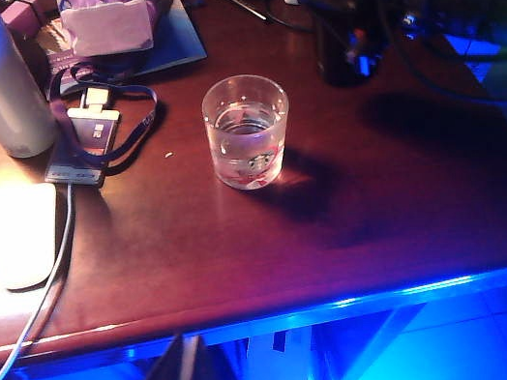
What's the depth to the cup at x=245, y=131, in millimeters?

415 millimeters

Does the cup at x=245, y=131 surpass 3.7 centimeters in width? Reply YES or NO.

YES

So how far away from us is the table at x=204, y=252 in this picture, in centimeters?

41.1 centimeters

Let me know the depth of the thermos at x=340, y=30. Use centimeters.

35.9 centimeters

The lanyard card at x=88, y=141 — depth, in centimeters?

49.1 centimeters

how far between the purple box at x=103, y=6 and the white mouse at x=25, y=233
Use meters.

0.260 meters

